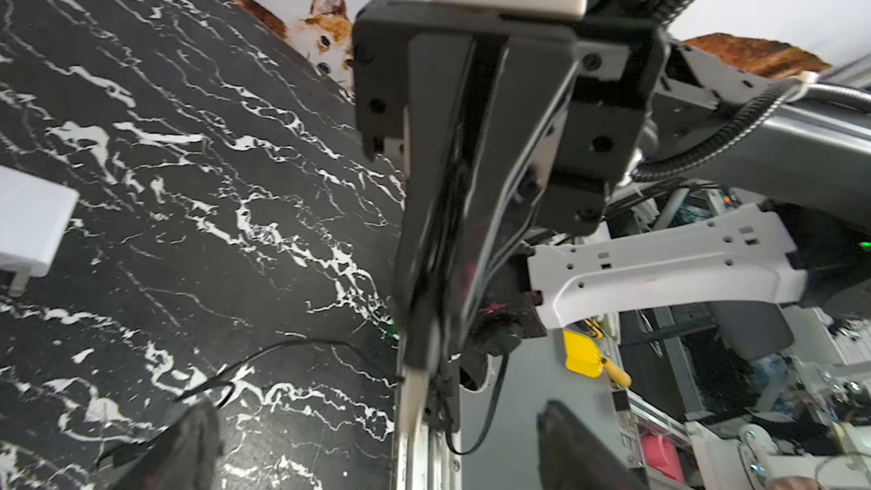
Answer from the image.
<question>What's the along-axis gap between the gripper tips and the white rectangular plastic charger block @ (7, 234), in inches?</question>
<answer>about 5.9 inches</answer>
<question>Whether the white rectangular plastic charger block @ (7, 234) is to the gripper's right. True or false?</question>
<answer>false</answer>
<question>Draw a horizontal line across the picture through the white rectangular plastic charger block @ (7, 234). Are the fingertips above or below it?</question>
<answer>below</answer>
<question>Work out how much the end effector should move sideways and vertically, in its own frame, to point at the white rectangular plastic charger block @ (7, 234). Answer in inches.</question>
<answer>left 8.7 inches / down 2.0 inches</answer>
